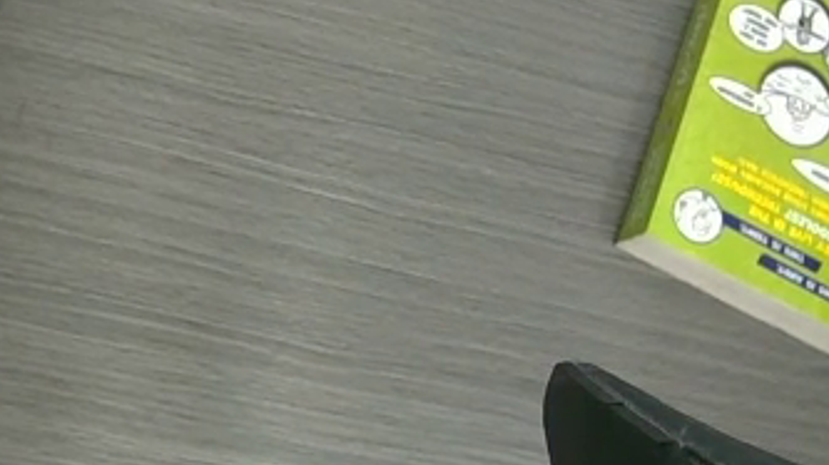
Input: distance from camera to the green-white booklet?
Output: 16.3in.
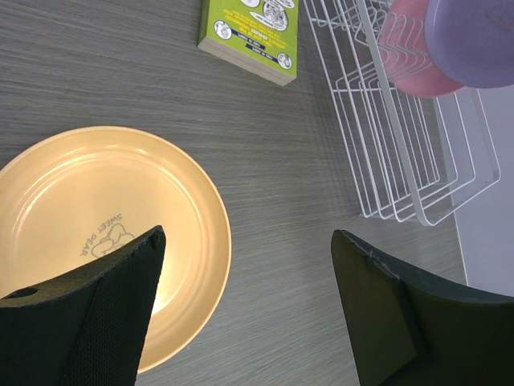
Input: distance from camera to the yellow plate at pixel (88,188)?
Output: 10.5in.
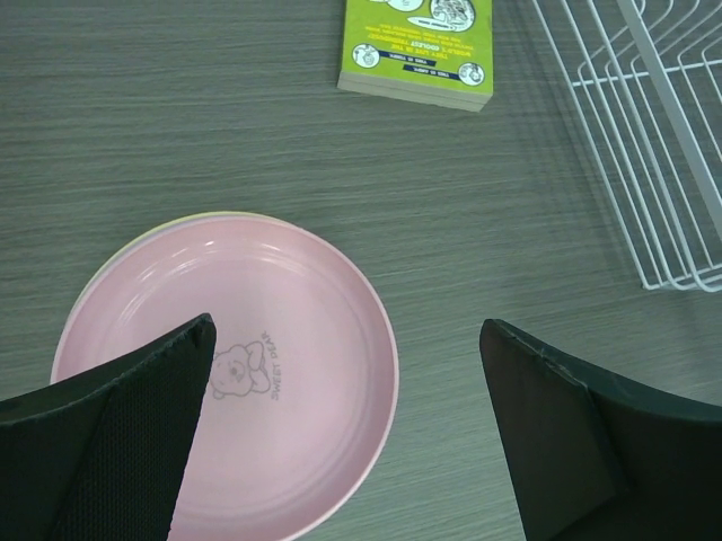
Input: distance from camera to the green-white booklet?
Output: 14.6in.
